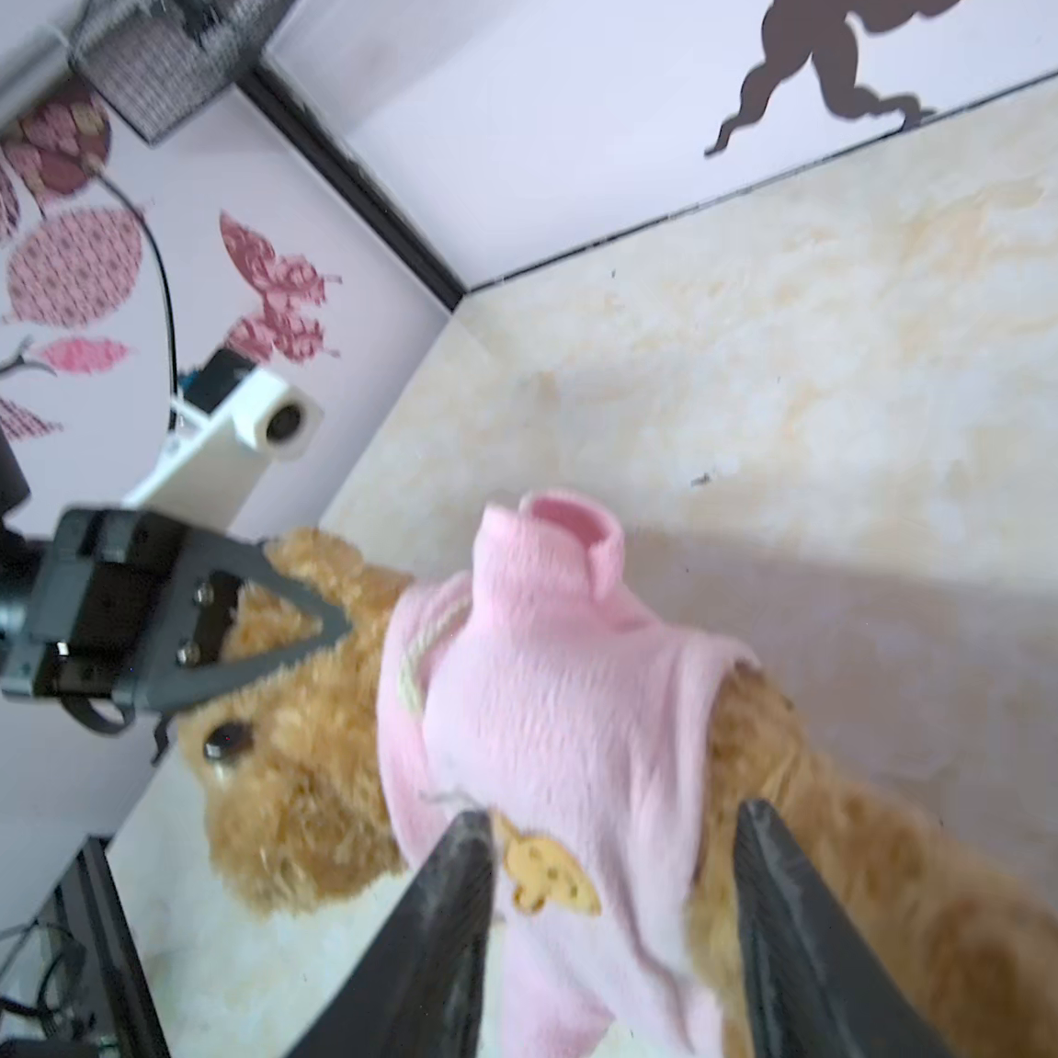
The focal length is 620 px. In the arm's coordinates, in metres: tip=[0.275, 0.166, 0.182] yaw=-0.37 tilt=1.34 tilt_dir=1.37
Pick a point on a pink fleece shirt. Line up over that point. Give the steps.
Pink fleece shirt: pixel (557, 730)
Where the gripper would land: (921, 1012)
Offset right in the image ≈ -0.035 m
Offset up in the image ≈ 0.039 m
Image right, in the arm's axes = (cos(yaw), sin(yaw)) = (cos(-0.37), sin(-0.37)) = (0.932, -0.362)
Image up, in the arm's axes = (-sin(yaw), cos(yaw)) = (0.362, 0.932)
Move = offset right · image right + offset up · image up = -0.035 · (0.932, -0.362) + 0.039 · (0.362, 0.932) = (-0.019, 0.049) m
Target = tip + move = (0.275, 0.166) + (-0.019, 0.049) = (0.256, 0.215) m
Length of the move = √((-0.019)² + 0.049²) = 0.053 m
Lined up before moving (within 0.02 m)? 0.053 ≥ 0.02, so no
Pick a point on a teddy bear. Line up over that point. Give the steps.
Teddy bear: pixel (508, 691)
Where the gripper would land: (921, 1012)
Offset right in the image ≈ -0.049 m
Offset up in the image ≈ 0.051 m
Image right, in the arm's axes = (cos(yaw), sin(yaw)) = (cos(-0.37), sin(-0.37)) = (0.932, -0.362)
Image up, in the arm's axes = (-sin(yaw), cos(yaw)) = (0.362, 0.932)
Move = offset right · image right + offset up · image up = -0.049 · (0.932, -0.362) + 0.051 · (0.362, 0.932) = (-0.027, 0.065) m
Target = tip + move = (0.275, 0.166) + (-0.027, 0.065) = (0.248, 0.231) m
Length of the move = √((-0.027)² + 0.065²) = 0.070 m
Lined up before moving (within 0.02 m)? 0.070 ≥ 0.02, so no
